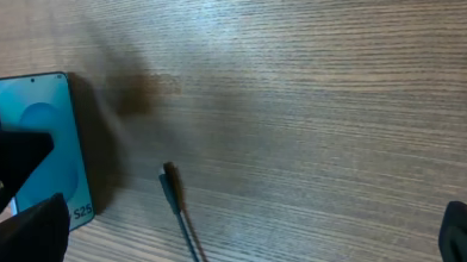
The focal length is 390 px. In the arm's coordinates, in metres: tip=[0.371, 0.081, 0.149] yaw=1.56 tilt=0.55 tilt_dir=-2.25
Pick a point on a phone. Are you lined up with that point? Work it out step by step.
Phone: at (29, 98)
Spot straight below the gripper: (369, 111)
Offset right in the image ≈ -0.281 m
Offset up in the image ≈ -0.008 m, ignoring height (the point only appears above the landing spot because of the viewpoint)
Image right, in the arm's axes = (cos(yaw), sin(yaw)) = (cos(1.56), sin(1.56)) = (0.011, 1.000)
Image up, in the arm's axes = (-sin(yaw), cos(yaw)) = (-1.000, 0.011)
Move = offset right × image right + offset up × image up = -0.281 × (0.011, 1.000) + (-0.008) × (-1.000, 0.011) = (0.005, -0.281) m
Target = tip + move = (0.371, 0.081) + (0.005, -0.281) = (0.376, -0.200) m
Distance to move = √(0.005² + (-0.281)²) = 0.281 m
Lined up (within 0.02 m)? 0.281 ≥ 0.02, so no
